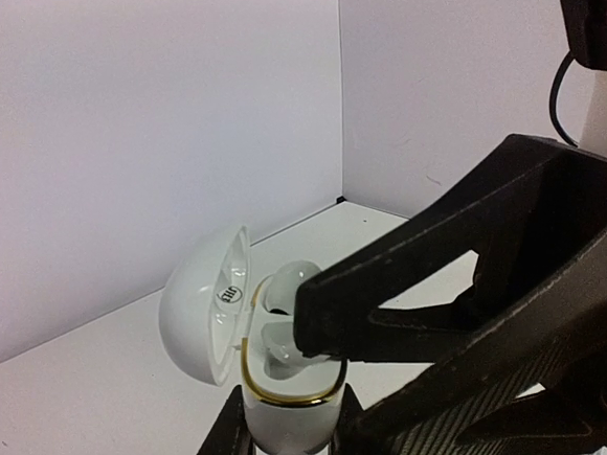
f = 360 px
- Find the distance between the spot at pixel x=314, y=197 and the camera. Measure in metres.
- 1.033m
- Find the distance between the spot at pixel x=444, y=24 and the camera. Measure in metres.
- 0.721m
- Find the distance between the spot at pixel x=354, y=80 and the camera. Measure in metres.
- 0.952m
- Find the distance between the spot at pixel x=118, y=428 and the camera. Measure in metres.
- 0.383m
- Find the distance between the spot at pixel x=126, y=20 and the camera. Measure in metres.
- 0.491m
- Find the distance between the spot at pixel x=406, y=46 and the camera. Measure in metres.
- 0.810m
